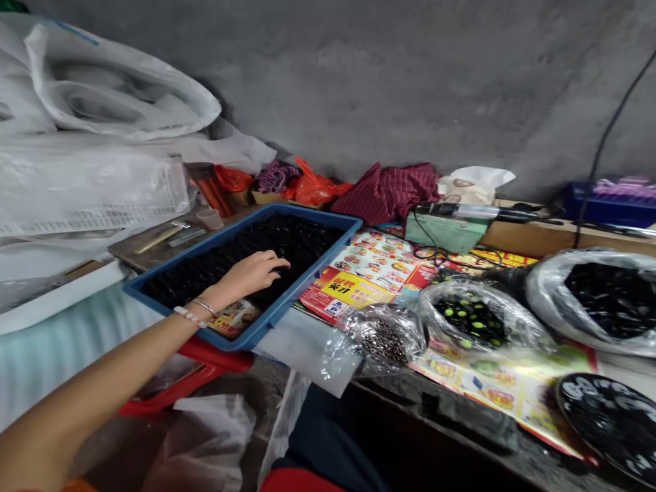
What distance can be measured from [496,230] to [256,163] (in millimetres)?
879

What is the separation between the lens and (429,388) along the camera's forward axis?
0.934 ft

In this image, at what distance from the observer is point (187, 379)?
73.8cm

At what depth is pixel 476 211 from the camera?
45.1 centimetres

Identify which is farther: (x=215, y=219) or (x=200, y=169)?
(x=215, y=219)

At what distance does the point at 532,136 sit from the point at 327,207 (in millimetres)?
482

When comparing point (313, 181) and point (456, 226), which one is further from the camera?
point (313, 181)

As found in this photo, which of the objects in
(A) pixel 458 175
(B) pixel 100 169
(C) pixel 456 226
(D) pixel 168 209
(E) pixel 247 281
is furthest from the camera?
(D) pixel 168 209

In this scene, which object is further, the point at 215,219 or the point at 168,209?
the point at 168,209

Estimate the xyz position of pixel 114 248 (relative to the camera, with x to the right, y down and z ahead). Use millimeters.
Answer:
(-644, 9, 637)

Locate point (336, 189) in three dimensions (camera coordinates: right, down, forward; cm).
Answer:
(2.4, -21.8, 62.5)

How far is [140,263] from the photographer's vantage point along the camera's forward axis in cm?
55.5

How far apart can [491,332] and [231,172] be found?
0.813m

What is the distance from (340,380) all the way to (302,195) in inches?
21.85

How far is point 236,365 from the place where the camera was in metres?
0.809

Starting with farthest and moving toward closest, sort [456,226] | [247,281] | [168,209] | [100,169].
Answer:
[168,209]
[100,169]
[456,226]
[247,281]

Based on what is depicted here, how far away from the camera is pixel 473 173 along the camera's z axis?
1.663ft

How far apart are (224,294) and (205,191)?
0.509m

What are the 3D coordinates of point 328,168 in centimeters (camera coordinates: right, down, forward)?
(0.1, -35.1, 72.6)

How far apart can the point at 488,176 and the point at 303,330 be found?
1.918ft

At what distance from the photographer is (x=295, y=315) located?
393mm

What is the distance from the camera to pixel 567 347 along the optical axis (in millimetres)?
340

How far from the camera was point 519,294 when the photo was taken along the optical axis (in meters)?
0.369
